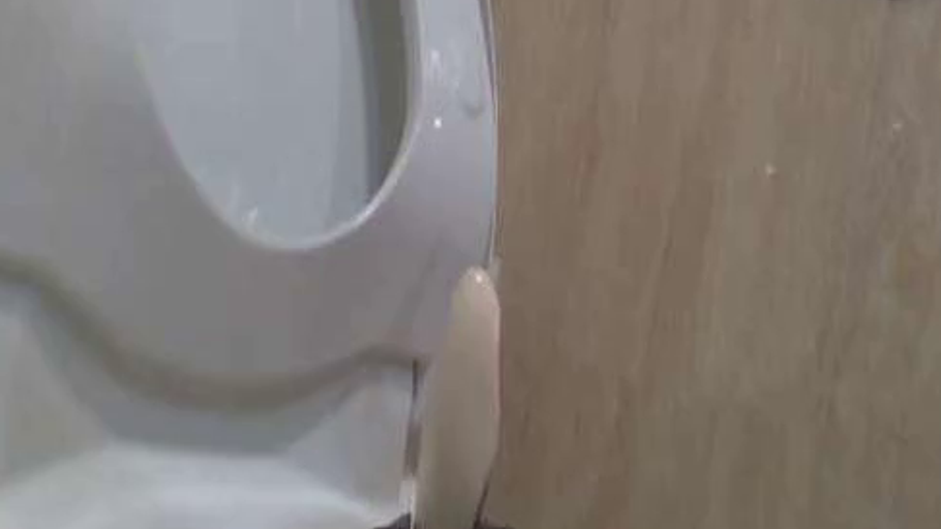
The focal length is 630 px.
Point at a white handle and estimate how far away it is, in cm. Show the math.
Location: (463, 402)
Endpoints: (421, 438), (499, 443)
Apparent size = √((499 − 421)² + (443 − 438)²) = 78 px
True size ≈ 2.4 cm
Depth = focal length × true size ÷ apparent size = 630 × 2.4 ÷ 78 = 19.4 cm
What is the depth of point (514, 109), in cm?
90.3
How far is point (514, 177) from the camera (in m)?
0.888
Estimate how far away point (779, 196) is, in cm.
64.5
